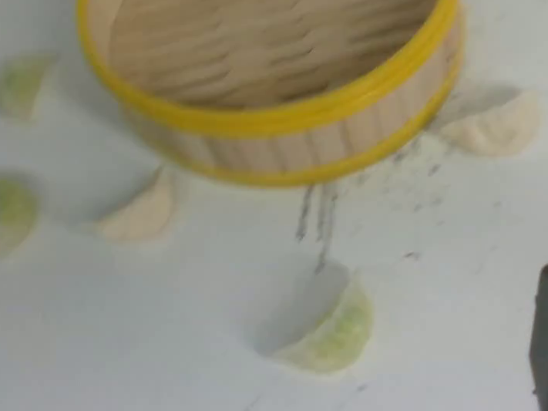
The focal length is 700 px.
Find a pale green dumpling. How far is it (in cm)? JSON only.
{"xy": [330, 348], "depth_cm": 32.0}
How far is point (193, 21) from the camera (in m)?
0.44
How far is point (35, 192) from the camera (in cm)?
42.2
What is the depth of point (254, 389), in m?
0.33
